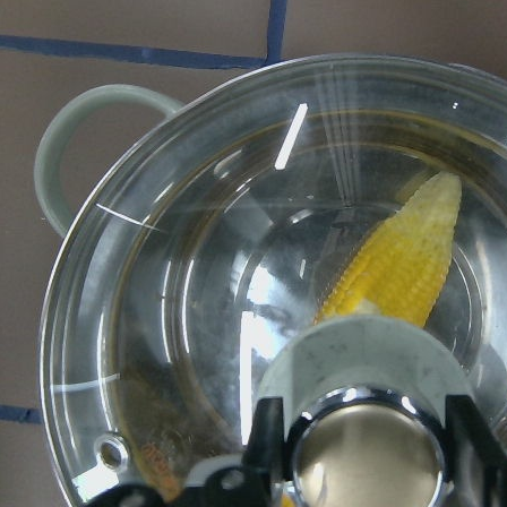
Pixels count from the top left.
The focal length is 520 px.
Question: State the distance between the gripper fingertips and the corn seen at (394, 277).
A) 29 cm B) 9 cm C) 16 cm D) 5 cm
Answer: B) 9 cm

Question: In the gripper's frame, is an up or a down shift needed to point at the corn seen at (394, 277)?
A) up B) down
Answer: A) up

